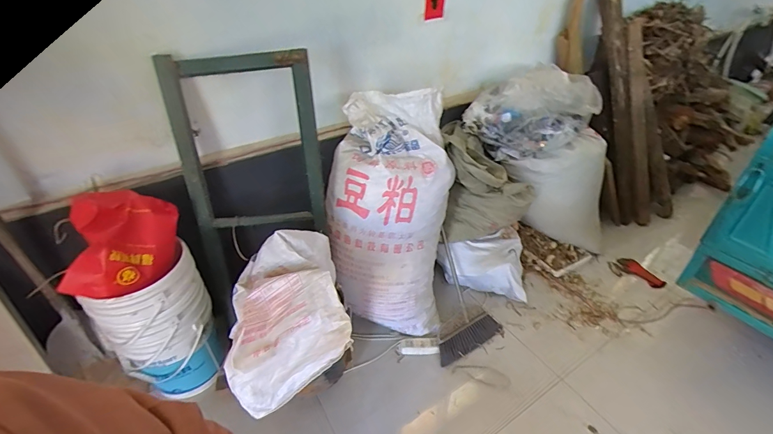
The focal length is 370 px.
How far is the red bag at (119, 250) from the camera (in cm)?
109.9
